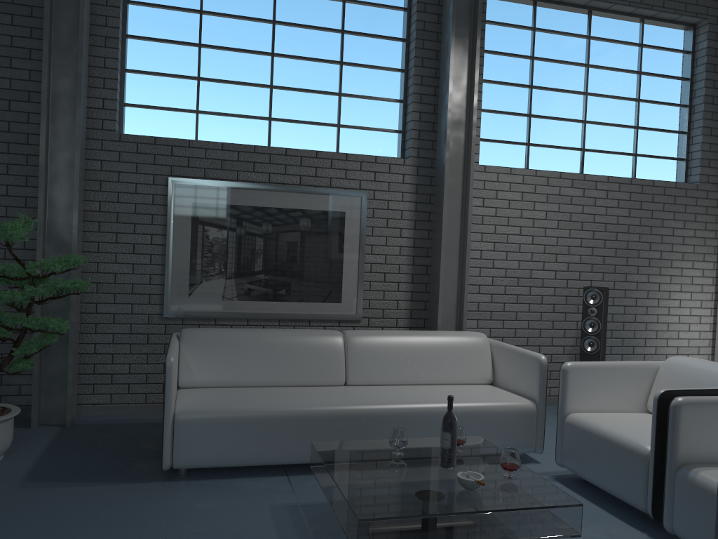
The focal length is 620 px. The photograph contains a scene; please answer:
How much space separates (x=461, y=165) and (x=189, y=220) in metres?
2.11

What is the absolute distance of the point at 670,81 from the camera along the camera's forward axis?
5.79m

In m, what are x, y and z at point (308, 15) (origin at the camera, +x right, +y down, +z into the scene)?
(-0.40, -2.01, 4.91)

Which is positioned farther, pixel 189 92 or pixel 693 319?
pixel 693 319

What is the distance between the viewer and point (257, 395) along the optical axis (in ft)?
11.9

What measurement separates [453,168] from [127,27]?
8.66 feet

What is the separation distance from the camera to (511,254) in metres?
5.22

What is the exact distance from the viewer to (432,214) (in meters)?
5.02

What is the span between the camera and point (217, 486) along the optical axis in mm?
3206

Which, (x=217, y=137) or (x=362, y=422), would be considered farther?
(x=217, y=137)

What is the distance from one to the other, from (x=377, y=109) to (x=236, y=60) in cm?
117

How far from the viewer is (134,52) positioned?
459cm

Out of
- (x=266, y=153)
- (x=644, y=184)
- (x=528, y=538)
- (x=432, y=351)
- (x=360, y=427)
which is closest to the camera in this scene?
(x=528, y=538)

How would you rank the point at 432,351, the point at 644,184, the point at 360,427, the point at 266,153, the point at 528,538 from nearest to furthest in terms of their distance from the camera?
the point at 528,538 → the point at 360,427 → the point at 432,351 → the point at 266,153 → the point at 644,184

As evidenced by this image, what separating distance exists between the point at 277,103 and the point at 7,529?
11.1 feet

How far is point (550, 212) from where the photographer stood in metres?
5.30

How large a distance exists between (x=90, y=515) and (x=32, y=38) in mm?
3209

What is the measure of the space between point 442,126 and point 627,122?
2.03 m

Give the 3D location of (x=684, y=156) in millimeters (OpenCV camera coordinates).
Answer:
(3051, -1061, 5824)

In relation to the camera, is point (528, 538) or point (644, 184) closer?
point (528, 538)

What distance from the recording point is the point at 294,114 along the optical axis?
4905mm

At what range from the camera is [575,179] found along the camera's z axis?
535 centimetres

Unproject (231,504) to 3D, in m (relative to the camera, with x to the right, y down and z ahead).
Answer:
(-0.61, 1.13, 2.98)
